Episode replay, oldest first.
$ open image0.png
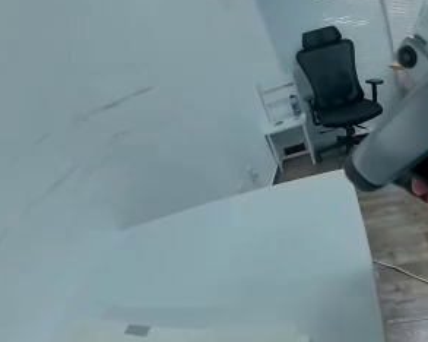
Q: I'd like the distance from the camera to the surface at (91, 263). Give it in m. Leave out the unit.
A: 0.54
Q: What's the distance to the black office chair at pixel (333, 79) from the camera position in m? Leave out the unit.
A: 1.89
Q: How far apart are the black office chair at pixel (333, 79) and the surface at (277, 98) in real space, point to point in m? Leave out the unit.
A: 0.59
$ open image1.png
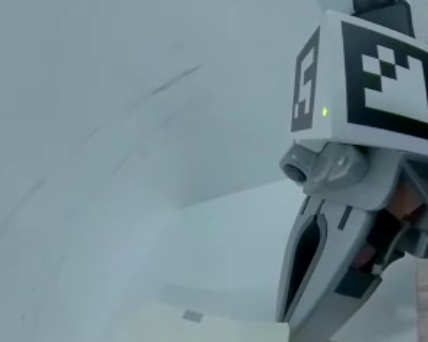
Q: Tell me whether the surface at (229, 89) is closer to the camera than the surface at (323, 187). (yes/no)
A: No.
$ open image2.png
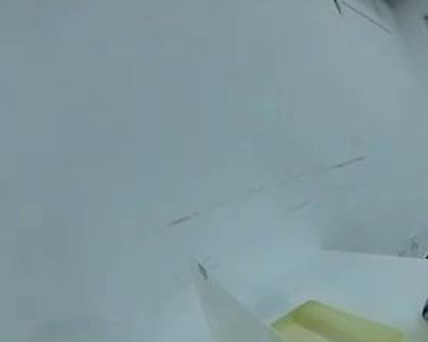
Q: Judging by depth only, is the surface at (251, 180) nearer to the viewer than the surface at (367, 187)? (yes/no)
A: Yes.
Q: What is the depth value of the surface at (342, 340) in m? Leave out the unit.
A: 0.27
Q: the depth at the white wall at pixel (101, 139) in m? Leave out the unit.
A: 0.62
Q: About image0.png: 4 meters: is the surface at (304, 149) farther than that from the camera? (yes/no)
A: No.
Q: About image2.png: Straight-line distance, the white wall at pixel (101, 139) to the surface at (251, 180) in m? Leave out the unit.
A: 0.46
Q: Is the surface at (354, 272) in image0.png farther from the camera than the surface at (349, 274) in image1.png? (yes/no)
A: Yes.
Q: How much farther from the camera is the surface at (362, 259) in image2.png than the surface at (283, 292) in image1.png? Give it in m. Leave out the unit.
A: 0.44
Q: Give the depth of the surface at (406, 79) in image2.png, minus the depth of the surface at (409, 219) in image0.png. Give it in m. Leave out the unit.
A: 0.69
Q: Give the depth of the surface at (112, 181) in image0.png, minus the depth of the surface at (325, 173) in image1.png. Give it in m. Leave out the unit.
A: 0.58
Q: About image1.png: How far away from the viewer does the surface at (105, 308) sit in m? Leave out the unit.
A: 0.48
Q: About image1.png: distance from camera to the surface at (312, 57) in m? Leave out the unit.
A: 0.11
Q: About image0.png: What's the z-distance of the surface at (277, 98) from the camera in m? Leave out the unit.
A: 2.31
